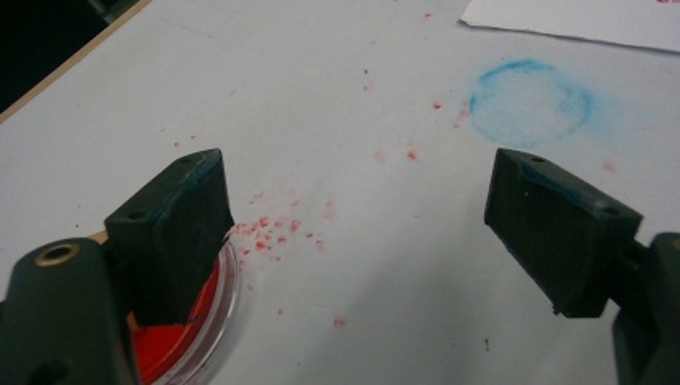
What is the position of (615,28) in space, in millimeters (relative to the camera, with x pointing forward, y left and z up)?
(151, -120, 72)

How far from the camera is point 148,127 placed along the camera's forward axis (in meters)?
0.236

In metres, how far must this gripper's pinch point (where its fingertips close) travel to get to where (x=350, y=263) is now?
0.042

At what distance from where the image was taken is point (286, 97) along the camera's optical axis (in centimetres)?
20.3

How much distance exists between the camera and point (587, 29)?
0.509 ft

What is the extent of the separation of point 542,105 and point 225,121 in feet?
0.549

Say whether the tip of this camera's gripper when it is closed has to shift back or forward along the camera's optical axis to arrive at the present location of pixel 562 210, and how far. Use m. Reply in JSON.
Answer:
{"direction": "back", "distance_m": 0.032}

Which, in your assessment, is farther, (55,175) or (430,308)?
(55,175)

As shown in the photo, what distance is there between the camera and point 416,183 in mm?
144

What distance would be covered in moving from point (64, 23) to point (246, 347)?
175.1cm

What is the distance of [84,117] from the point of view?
27.7 centimetres

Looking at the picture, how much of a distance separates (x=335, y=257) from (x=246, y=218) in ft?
0.169

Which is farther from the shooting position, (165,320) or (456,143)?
(456,143)

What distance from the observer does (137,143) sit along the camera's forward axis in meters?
0.230

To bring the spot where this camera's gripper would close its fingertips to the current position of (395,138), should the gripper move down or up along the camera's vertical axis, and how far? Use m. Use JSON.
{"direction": "up", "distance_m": 0.020}

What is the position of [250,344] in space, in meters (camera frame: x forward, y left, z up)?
(0.131, 0.034, -0.057)

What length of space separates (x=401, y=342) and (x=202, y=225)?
7.4cm

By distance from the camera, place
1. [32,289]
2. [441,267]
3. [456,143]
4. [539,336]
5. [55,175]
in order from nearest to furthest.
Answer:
[32,289] < [539,336] < [441,267] < [456,143] < [55,175]

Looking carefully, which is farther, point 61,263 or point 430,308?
point 430,308

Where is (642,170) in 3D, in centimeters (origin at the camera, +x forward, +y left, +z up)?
(11.8, -10.3, 0.8)

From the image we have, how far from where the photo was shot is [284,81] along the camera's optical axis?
0.211 meters

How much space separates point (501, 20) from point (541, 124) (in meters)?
0.072

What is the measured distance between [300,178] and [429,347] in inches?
3.61

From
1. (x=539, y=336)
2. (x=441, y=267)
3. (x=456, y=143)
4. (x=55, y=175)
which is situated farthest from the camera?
(x=55, y=175)

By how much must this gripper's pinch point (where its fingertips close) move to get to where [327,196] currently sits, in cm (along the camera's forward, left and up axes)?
(4.8, 1.0, -0.6)

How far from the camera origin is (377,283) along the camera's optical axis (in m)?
0.128

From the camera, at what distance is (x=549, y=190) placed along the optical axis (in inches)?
3.12
